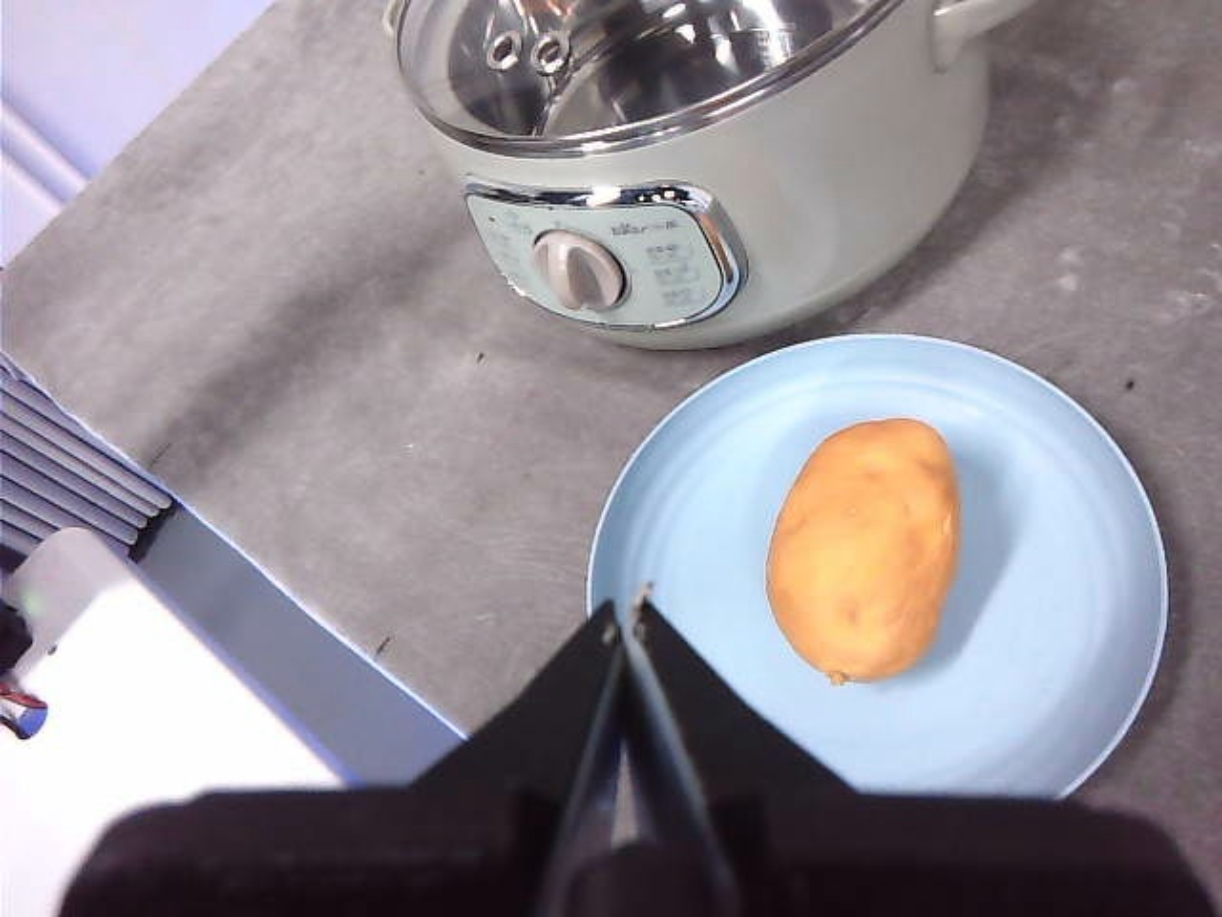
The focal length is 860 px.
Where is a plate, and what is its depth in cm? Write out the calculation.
Position in the image: (1068, 631)
Edges: (680, 405), (1138, 707)
Size in pixels = sqrt((1138 - 680)**2 + (707 - 405)**2) = 549 px
Physical size ~ 19.7 cm
Depth = focal length * physical size / size in pixels = 860 * 19.7 / 549 = 30.9 cm
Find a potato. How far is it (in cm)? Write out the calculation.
Position in the image: (865, 543)
Edges: (851, 680), (877, 420)
Size in pixels = sqrt((877 - 851)**2 + (680 - 420)**2) = 261 px
Physical size ~ 9.0 cm
Depth = focal length * physical size / size in pixels = 860 * 9.0 / 261 = 29.7 cm
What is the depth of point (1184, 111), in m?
0.389
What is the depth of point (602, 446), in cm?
40.6
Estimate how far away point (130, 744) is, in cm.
41.0
